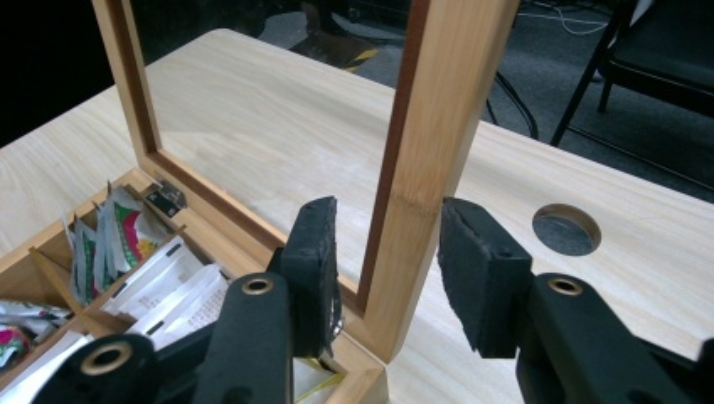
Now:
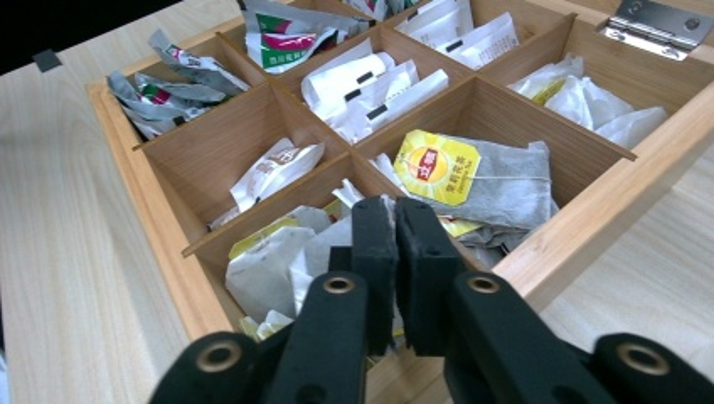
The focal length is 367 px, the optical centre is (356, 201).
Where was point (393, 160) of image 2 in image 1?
out of view
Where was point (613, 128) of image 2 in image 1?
out of view
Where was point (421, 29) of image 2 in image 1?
[136, 295]
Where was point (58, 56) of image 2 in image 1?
out of view
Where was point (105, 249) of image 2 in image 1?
out of view
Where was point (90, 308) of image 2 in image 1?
out of view
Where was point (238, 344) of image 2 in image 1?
on the gripper
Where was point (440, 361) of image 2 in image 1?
on the gripper
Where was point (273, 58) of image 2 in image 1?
out of view
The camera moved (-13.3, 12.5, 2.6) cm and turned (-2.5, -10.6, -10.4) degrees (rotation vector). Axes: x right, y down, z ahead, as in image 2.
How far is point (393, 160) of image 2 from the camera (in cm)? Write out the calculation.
Match in image 1: out of view, so can't triangulate
Estimated depth ~ 15.6 cm
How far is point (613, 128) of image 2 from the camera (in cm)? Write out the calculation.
Match in image 1: out of view, so can't triangulate
Estimated depth ~ 15.0 cm
